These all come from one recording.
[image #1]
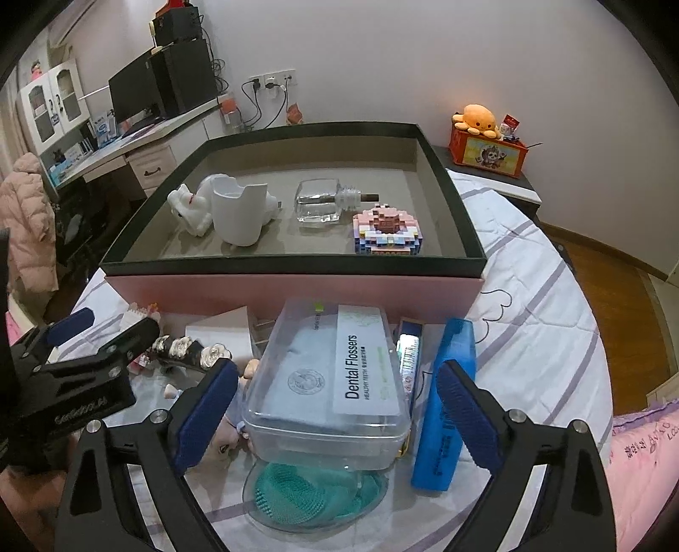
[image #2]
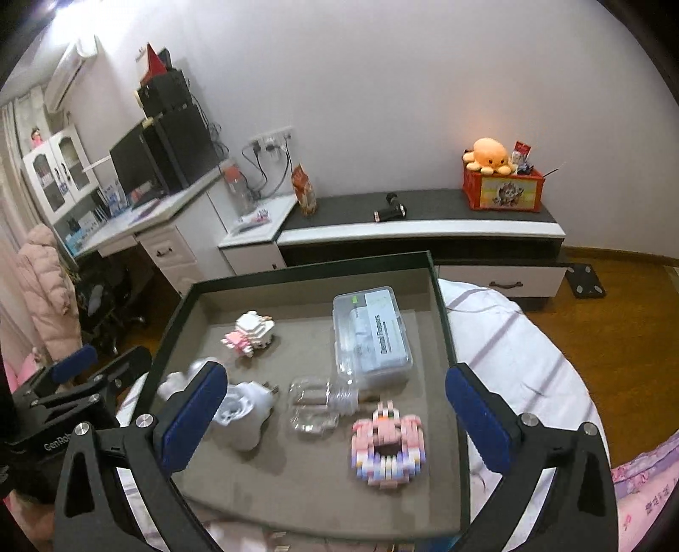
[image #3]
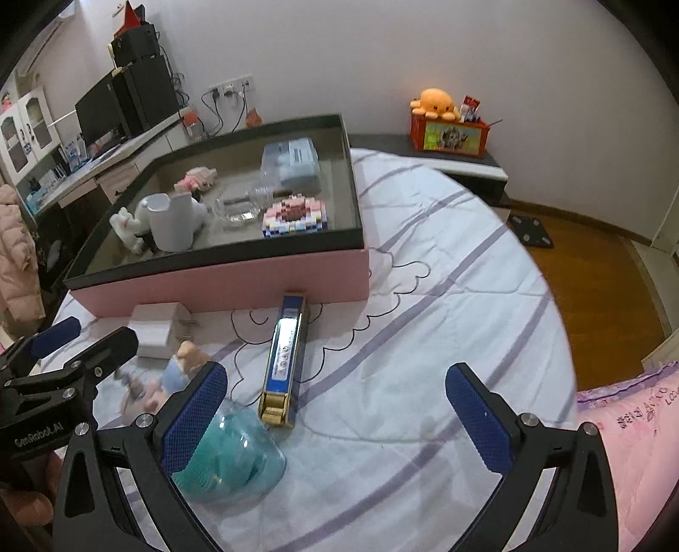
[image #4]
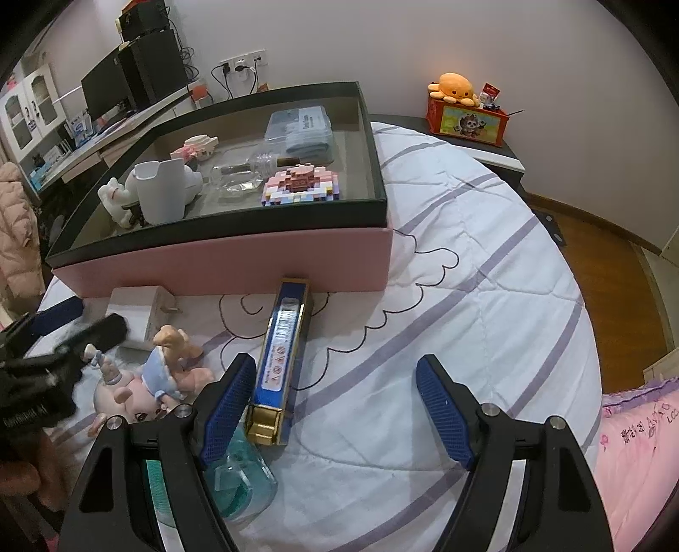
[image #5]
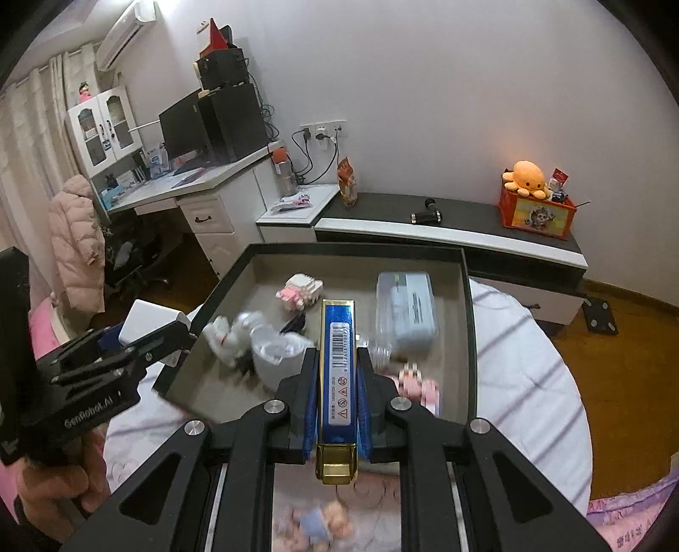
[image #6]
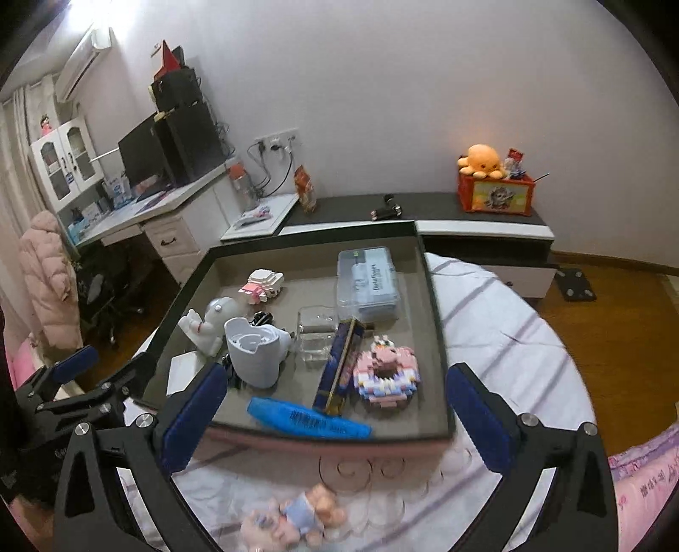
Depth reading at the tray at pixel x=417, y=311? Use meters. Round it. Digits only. 0.26
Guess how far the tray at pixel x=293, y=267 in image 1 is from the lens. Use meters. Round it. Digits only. 0.14
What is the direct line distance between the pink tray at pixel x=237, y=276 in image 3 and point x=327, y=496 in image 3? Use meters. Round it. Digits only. 0.13
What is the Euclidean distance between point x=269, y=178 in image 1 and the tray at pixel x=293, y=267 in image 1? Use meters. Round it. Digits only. 0.21
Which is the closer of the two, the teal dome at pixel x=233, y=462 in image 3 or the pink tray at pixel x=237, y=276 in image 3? teal dome
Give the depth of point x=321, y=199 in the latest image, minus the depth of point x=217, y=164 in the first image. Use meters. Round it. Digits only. 0.98
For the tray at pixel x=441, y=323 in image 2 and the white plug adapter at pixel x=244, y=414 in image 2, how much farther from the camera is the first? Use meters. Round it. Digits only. 0.03
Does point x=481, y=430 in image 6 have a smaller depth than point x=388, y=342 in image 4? yep
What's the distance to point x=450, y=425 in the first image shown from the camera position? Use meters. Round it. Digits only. 0.11
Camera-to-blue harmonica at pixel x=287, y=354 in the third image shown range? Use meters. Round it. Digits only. 0.14
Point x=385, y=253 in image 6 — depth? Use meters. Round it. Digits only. 0.28
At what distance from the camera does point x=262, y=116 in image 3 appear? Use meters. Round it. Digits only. 1.05
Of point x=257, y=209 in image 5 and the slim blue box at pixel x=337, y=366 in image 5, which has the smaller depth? slim blue box at pixel x=337, y=366 in image 5
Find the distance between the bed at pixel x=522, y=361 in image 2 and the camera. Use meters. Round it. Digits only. 0.18
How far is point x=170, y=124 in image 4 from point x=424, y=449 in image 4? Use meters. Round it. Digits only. 0.41
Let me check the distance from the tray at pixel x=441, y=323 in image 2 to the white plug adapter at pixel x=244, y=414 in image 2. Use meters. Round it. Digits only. 0.16
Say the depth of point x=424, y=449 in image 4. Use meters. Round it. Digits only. 0.09
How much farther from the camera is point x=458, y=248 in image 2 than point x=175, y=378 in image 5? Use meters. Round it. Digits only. 0.65
